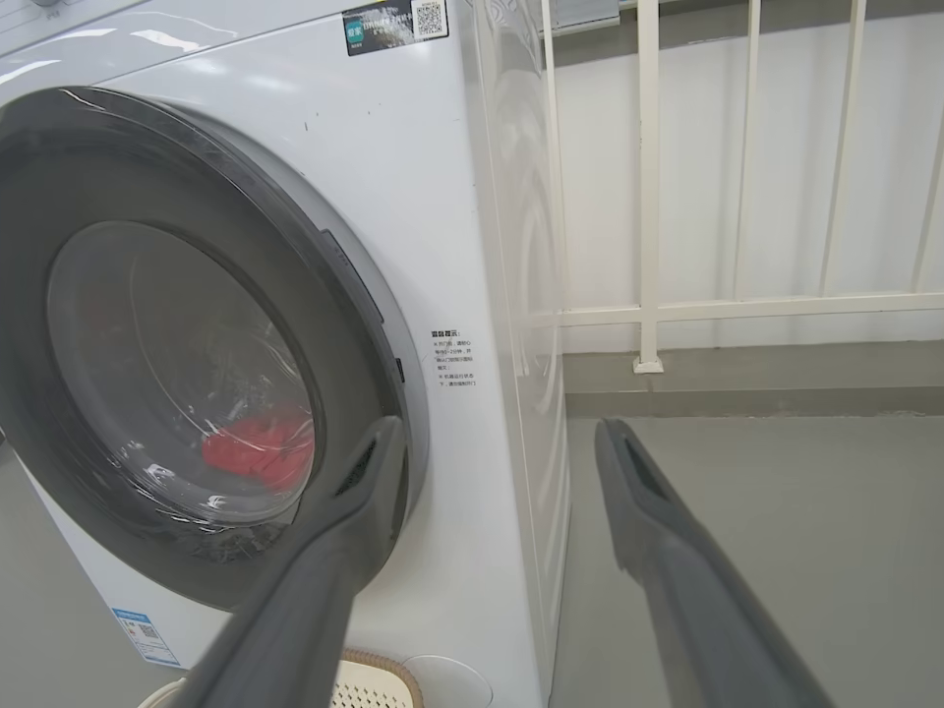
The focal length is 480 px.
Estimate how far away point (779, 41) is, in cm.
104.1
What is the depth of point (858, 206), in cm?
110.1
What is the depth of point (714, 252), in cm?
124.4
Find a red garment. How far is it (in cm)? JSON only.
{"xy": [260, 448], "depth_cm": 55.4}
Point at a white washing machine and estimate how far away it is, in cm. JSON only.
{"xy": [215, 188], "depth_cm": 30.2}
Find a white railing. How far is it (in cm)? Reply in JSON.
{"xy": [648, 313], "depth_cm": 125.6}
